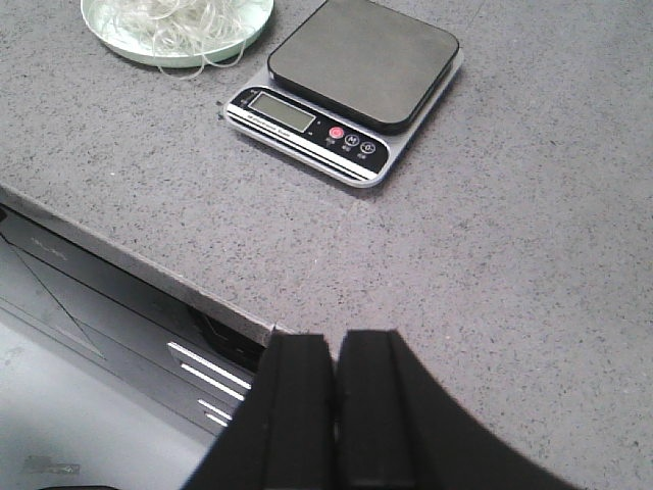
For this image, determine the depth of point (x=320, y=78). 42.5 cm or so.
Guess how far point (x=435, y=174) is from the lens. About 42.1 cm.
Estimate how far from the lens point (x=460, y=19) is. About 54.7 cm from the camera.
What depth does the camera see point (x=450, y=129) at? 45.2 cm.
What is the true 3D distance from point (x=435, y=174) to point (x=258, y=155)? I get 14.8 cm.
